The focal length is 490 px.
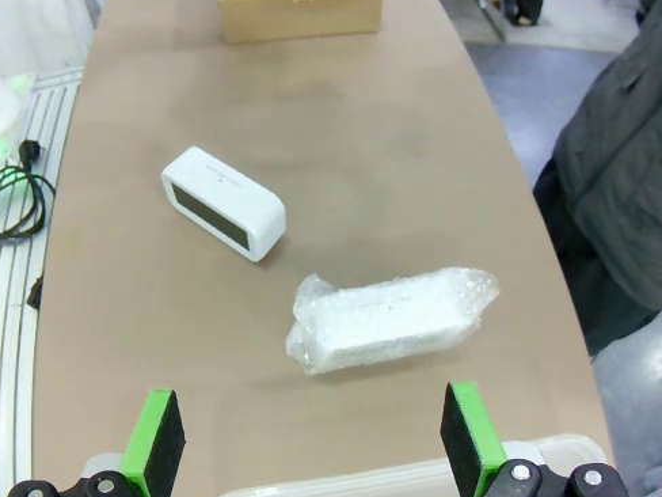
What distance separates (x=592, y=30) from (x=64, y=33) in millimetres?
2647

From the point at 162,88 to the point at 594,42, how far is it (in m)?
2.493

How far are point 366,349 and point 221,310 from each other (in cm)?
16.6

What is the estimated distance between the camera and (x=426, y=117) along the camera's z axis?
2.115ft

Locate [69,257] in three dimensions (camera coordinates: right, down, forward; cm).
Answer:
(-30.3, 0.9, 52.1)

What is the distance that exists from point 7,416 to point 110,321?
0.856 ft

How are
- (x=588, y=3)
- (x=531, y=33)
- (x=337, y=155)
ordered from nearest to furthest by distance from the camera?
(x=337, y=155), (x=531, y=33), (x=588, y=3)

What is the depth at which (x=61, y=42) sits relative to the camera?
1.705m

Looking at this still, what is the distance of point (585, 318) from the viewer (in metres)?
0.766

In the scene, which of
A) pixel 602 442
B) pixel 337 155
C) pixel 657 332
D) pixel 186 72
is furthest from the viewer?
pixel 657 332

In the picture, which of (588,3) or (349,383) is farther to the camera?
(588,3)

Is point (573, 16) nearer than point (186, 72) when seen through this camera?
No

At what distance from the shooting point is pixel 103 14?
0.754m

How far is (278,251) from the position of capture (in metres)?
0.536

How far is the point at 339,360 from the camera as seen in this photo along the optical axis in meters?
0.430

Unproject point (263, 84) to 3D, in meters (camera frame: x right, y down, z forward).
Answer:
(-0.092, -0.228, 0.661)

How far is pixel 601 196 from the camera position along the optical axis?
25.53 inches

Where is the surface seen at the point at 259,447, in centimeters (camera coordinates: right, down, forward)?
(-6.5, 18.5, 43.4)

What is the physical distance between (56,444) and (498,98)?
6.591ft

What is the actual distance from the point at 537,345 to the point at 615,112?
1.190 feet

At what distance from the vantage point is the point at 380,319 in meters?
0.420

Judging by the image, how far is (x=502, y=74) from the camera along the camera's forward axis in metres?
2.038
